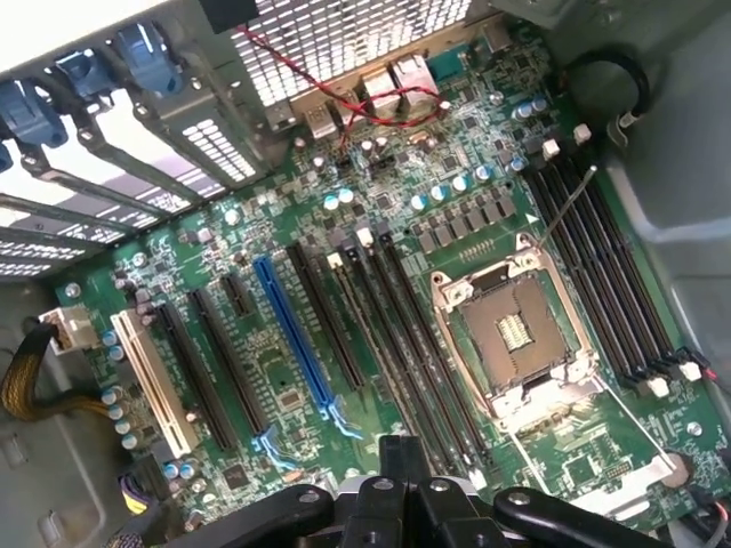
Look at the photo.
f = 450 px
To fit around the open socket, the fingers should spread 0.08 m.
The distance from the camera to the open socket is 0.26 m.
